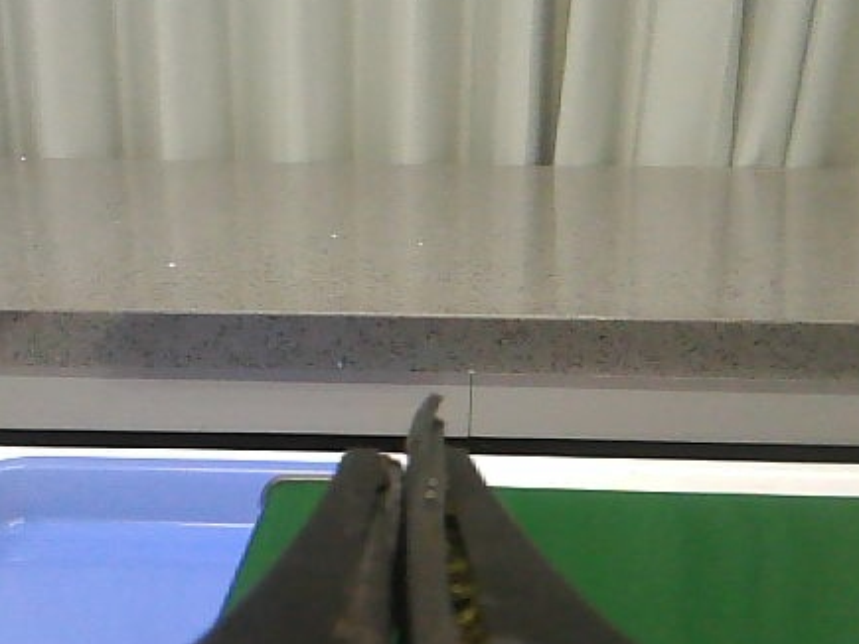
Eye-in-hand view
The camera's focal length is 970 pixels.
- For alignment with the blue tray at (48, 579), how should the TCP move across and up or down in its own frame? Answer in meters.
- Left 0.17m and down 0.22m.
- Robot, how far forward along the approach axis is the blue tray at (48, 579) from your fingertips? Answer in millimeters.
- 296mm.
